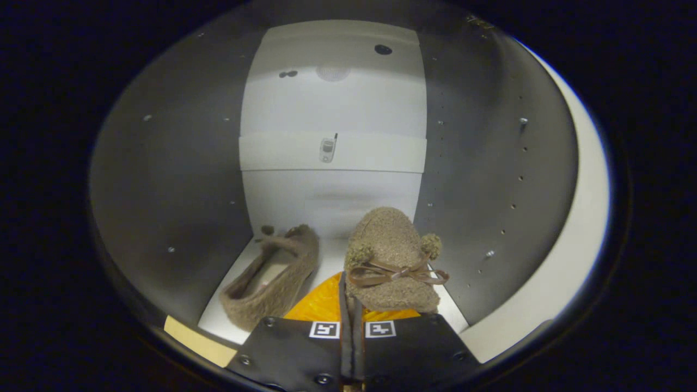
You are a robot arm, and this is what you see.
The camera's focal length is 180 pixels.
Work out how far point [289, 172] is from the camera's viewpoint. No need to be exact.

12 inches

Point [245, 152] — depth? No need to be exact.

11 inches

Point [459, 268] — depth? No need to be exact.

8 inches

Quick check: how far is point [289, 172] from point [245, 152]? No need to be exact.

4 inches

Which has the lower depth value, point [303, 259] or point [425, 155]?

point [303, 259]

What is the distance between the camera and point [343, 109]? No need to be exact.

10 inches

Find the depth of point [310, 124]. No need to be exact.

11 inches

How far do you reckon point [459, 268] is from point [303, 259]? No need to be exact.

8 inches

